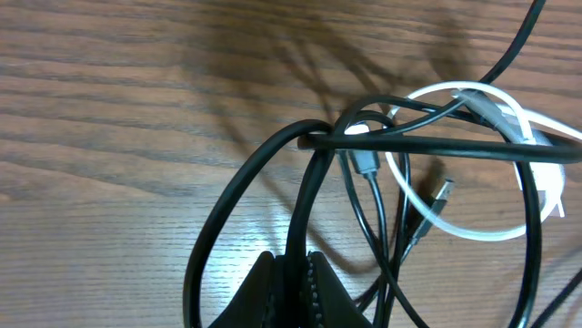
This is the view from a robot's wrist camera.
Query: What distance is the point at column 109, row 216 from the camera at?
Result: 0.163 m.
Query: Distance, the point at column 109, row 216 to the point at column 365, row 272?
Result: 0.156 m.
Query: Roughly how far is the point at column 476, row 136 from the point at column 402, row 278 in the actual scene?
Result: 0.101 m.
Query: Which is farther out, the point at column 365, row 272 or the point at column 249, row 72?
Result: The point at column 365, row 272.
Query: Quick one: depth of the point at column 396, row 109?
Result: 0.165 m.
